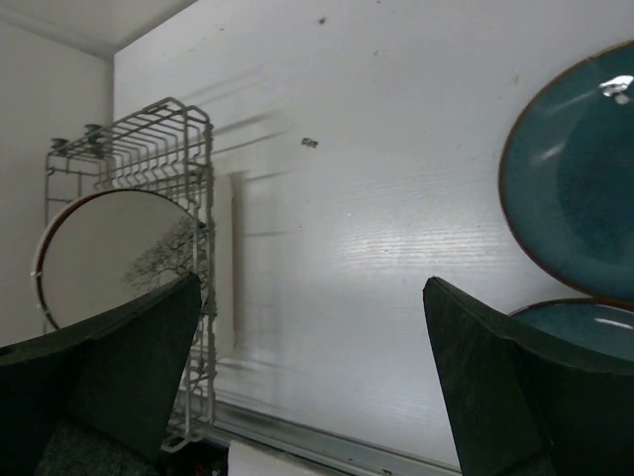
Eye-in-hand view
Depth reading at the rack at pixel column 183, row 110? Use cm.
About 52.7 centimetres.
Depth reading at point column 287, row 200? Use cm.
About 56.0 centimetres.
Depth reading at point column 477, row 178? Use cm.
About 40.8 centimetres.
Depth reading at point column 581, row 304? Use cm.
About 33.2 centimetres.
